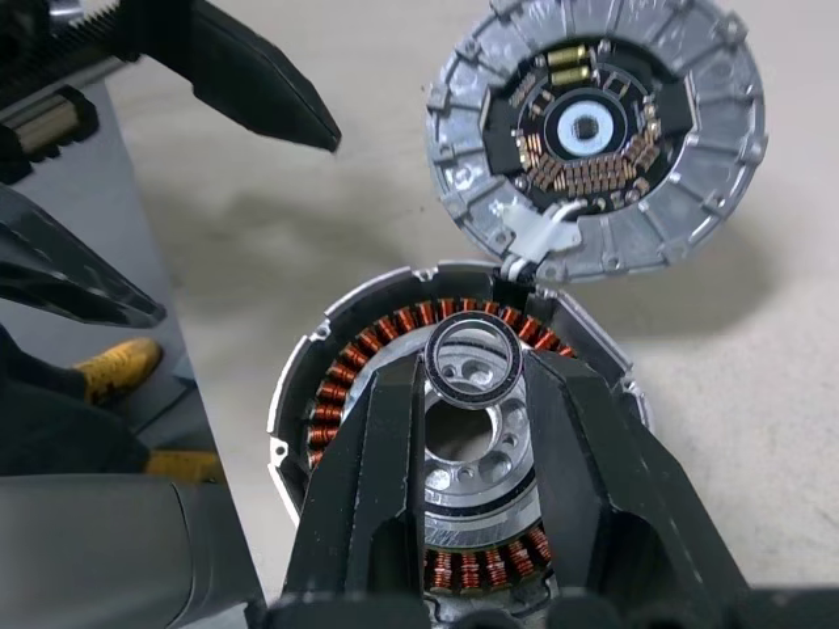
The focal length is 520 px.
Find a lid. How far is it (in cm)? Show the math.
Pixel: (595, 125)
Edges: (428, 142), (766, 142)
Size in pixels = 766 - 428 = 338 px
Actual size ≈ 9.0 cm
Depth = focal length * actual size / size in pixels = 520 * 9.0 / 338 = 13.8 cm
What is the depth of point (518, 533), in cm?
12.0
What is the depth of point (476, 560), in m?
0.12
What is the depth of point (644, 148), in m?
0.14
